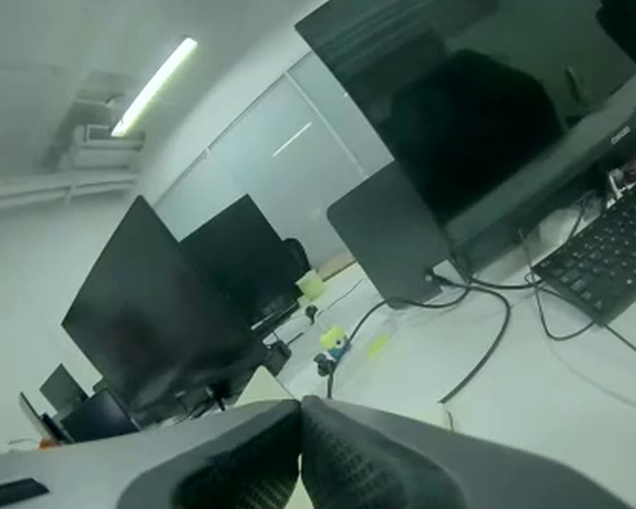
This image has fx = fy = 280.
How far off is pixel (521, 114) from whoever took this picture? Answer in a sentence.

Looking through the camera, pixel (521, 114) is about 31 centimeters away.

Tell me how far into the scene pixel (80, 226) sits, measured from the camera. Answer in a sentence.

Pixel (80, 226) is at a depth of 287 centimeters.

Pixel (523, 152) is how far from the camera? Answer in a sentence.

The estimated depth of pixel (523, 152) from the camera is 32 centimeters.

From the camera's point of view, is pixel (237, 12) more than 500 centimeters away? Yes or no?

No

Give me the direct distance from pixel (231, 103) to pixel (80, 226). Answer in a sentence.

The estimated distance from pixel (80, 226) to pixel (231, 103) is 239 centimeters.

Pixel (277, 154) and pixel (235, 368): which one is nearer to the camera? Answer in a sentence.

Pixel (277, 154) and pixel (235, 368) differ in depth, and the closer of them is pixel (235, 368).

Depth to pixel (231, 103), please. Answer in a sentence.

Seen from the camera, pixel (231, 103) lies at a depth of 307 centimeters.

